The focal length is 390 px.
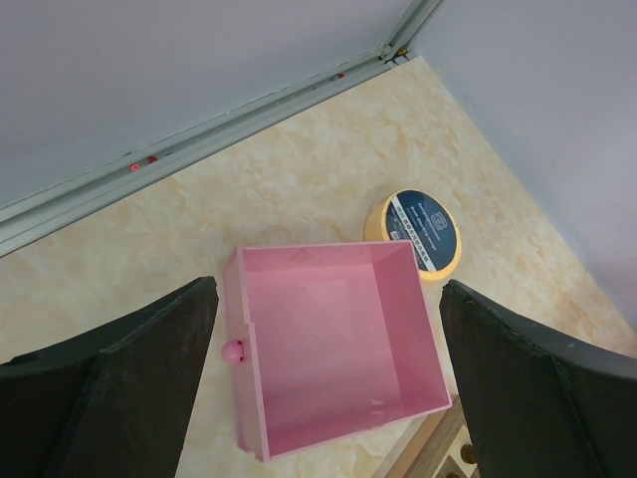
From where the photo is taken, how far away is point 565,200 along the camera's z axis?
1.889 feet

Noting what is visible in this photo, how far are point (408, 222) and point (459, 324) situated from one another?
0.980 ft

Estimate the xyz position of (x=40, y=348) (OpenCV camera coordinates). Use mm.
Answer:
(-206, 79, 280)

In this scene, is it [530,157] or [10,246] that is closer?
[10,246]

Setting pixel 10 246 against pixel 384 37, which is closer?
pixel 10 246

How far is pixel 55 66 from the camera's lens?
0.856 feet

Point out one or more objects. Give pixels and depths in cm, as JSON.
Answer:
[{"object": "pink box", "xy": [244, 378], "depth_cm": 29.5}]

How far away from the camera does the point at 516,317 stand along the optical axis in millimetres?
103

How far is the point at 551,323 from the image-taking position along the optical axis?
0.520 metres

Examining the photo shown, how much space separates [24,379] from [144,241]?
29.8 centimetres

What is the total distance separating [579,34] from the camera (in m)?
0.461

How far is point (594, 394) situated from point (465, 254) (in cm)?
45.4

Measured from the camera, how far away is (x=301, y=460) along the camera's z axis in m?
0.329

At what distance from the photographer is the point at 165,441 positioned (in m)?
0.107

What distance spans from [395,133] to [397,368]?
29.8cm

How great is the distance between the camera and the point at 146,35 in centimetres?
29.1

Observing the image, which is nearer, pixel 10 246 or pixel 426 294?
pixel 10 246

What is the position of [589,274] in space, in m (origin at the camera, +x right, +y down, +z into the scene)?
(0.411, 0.054, 0.593)
